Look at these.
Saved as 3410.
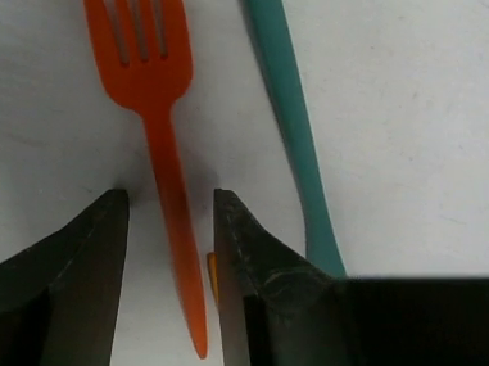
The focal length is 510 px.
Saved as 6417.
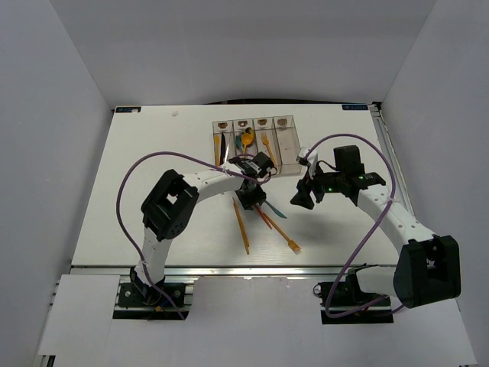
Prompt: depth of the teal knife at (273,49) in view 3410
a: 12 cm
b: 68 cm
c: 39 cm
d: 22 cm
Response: a

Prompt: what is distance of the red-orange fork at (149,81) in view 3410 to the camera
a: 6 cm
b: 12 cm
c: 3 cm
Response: b

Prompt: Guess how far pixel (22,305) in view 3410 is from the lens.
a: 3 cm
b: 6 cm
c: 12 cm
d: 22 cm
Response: b

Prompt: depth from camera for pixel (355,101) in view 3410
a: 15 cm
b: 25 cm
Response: a

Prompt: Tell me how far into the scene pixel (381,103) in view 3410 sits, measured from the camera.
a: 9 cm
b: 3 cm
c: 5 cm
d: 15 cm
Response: d

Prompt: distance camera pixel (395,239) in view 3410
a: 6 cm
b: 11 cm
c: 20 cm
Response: c

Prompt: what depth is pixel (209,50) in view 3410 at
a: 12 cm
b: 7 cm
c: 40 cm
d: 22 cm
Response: a

